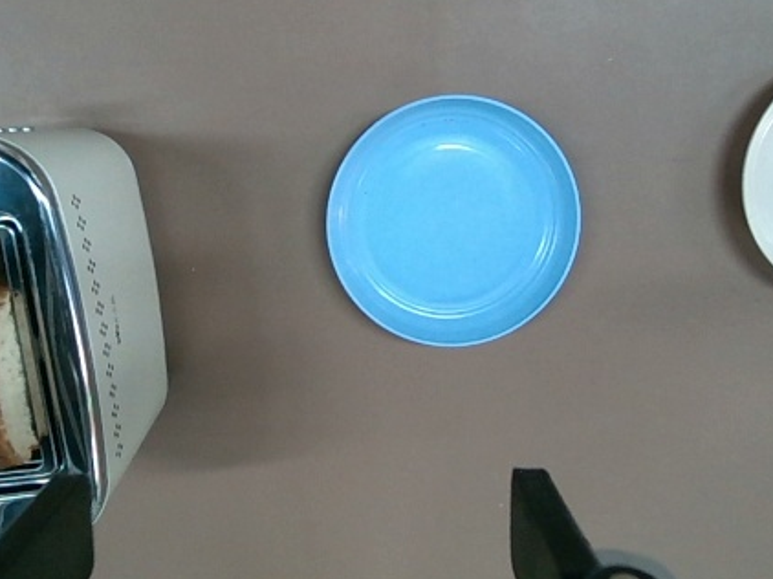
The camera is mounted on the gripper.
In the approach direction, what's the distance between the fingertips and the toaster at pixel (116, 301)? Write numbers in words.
thirty centimetres

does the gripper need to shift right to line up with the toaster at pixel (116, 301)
no

